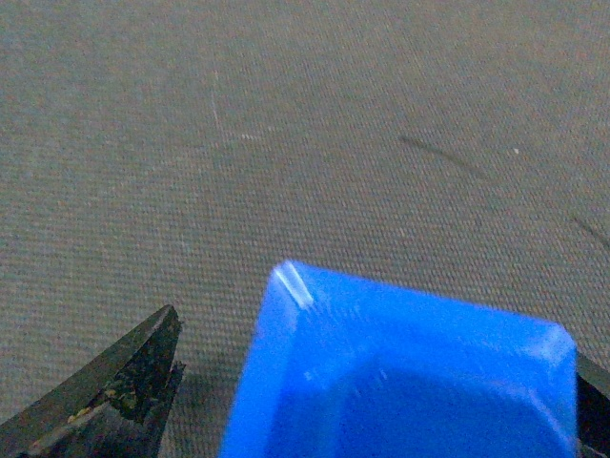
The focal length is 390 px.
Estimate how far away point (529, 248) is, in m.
0.13
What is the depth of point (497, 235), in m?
0.13
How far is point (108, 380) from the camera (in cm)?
7.0
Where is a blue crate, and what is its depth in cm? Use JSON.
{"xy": [488, 371], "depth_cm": 5.5}
